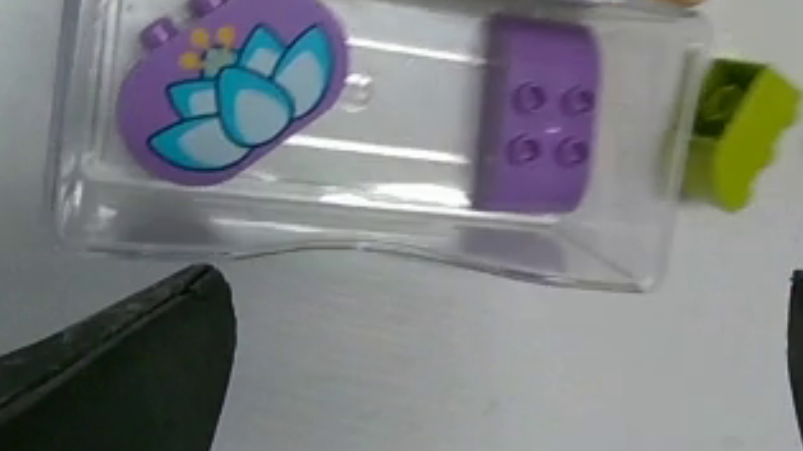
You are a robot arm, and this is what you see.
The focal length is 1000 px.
<question>Which side of the image, left or right, is farther from the purple lego at column 541, row 100?</question>
<answer>left</answer>
<question>Viewed in portrait after a clockwise quarter-turn, does the purple lego at column 541, row 100 lie toward the top or bottom?</question>
<answer>bottom</answer>
